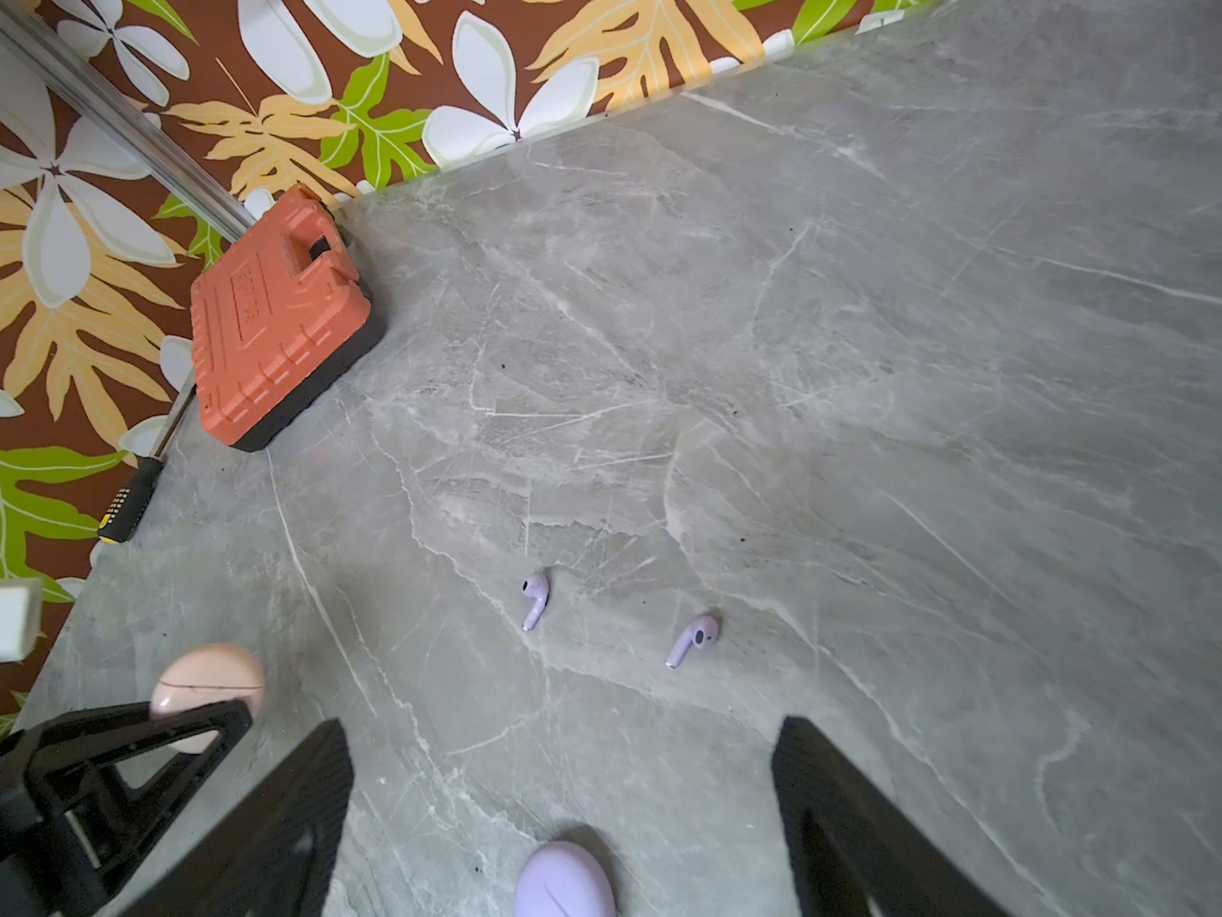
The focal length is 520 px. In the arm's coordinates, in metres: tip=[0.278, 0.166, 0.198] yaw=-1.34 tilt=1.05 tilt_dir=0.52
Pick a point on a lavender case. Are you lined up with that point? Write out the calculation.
Lavender case: at (564, 877)
Going straight down, the gripper lands at: (733, 767)
Error right in the image ≈ -0.078 m
Error up in the image ≈ -0.041 m
Image right, in the arm's axes = (cos(yaw), sin(yaw)) = (cos(-1.34), sin(-1.34)) = (0.229, -0.973)
Image up, in the arm's axes = (-sin(yaw), cos(yaw)) = (0.973, 0.229)
Move = error right · image right + error up · image up = -0.078 · (0.229, -0.973) + (-0.041) · (0.973, 0.229) = (-0.058, 0.067) m
Target = tip + move = (0.278, 0.166) + (-0.058, 0.067) = (0.220, 0.233) m
Distance to move = √((-0.058)² + 0.067²) = 0.089 m
Lined up (within 0.02 m)? 0.089 ≥ 0.02, so no
